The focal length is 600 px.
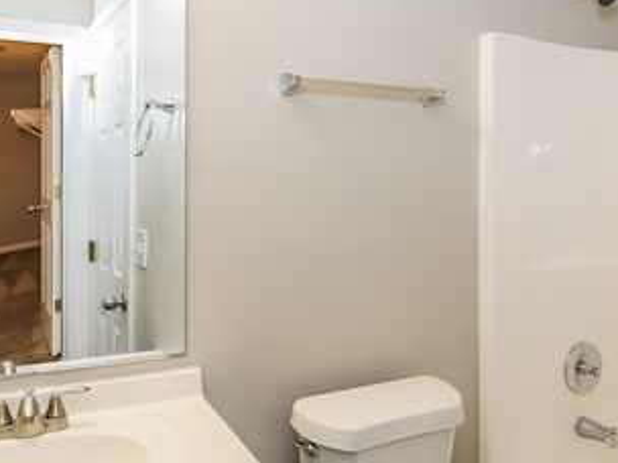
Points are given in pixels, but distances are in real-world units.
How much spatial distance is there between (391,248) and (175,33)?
0.85 m

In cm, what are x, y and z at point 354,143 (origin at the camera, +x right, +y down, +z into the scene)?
(13, -26, 168)

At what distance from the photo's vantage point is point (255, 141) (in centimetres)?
155

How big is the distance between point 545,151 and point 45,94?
1507mm

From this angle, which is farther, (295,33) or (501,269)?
(501,269)

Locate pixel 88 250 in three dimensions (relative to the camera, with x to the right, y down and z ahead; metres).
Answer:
(-0.55, 0.04, 1.50)

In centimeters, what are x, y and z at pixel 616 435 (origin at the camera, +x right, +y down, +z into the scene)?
(100, 65, 199)

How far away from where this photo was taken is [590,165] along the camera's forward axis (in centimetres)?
202

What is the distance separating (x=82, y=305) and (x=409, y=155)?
39.0 inches

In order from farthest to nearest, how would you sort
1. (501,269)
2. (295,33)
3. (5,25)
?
(501,269)
(295,33)
(5,25)

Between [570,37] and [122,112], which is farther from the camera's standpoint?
[570,37]

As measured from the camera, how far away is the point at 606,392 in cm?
210

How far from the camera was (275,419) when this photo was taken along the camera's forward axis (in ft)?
5.38

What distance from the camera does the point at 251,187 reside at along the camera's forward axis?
156 cm

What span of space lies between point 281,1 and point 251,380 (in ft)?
3.33

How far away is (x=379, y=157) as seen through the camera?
1.72 meters

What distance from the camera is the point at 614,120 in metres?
2.07

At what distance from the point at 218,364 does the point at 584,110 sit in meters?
1.46

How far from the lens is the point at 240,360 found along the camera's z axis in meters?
1.58

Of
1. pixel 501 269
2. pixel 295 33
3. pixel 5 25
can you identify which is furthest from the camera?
pixel 501 269

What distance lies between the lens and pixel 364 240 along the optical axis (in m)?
1.72

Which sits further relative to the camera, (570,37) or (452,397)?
(570,37)

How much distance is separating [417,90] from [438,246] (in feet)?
1.57
